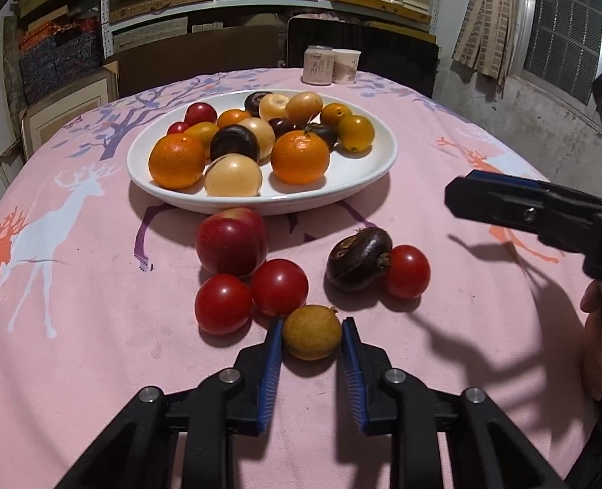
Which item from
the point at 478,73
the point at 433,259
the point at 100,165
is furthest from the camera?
the point at 478,73

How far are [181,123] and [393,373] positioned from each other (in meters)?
0.276

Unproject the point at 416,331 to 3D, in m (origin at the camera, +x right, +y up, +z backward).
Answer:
(0.064, -0.047, -0.131)

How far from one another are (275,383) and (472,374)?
10.6 centimetres

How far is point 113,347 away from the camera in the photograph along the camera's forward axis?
11.2 centimetres

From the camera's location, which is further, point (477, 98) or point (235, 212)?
point (477, 98)

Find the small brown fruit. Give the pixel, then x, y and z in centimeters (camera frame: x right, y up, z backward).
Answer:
[312, 331], at (0.5, -3.6, -10.6)

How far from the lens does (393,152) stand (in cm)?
20.4

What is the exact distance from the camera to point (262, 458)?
8.4 centimetres

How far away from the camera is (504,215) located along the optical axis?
8.4 cm

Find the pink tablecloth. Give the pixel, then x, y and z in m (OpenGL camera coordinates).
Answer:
(98, 343), at (-0.116, -0.054, -0.112)

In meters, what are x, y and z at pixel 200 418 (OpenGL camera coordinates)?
(-0.028, -0.046, -0.057)

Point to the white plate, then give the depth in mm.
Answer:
(372,178), 174 mm

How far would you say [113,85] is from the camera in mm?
869

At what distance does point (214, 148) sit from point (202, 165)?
0.017m

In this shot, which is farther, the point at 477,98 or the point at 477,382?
the point at 477,98

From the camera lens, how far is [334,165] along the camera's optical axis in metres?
0.236

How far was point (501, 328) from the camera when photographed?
12.8cm

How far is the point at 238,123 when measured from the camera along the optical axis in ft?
0.705

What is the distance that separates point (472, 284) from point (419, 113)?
0.363 meters
